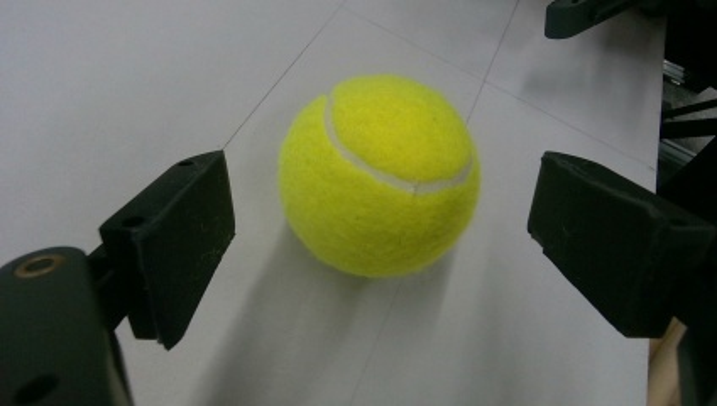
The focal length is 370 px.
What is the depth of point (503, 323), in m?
0.149
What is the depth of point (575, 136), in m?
0.204
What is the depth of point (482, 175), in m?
0.179
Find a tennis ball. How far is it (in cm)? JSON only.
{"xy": [379, 173], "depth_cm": 9.6}
